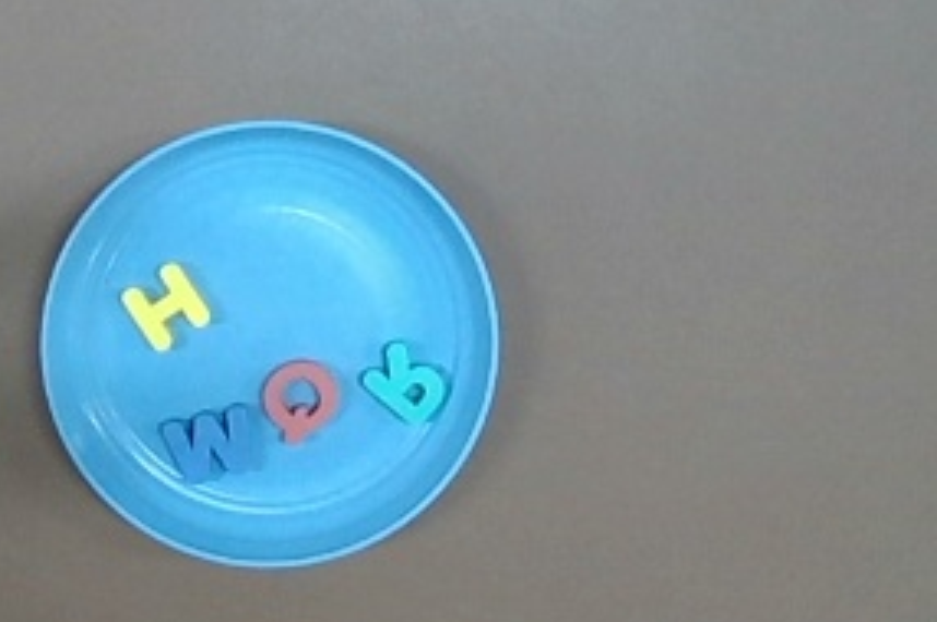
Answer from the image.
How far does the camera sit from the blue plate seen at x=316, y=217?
22.0 inches.
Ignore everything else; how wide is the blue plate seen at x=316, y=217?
7.8 inches.
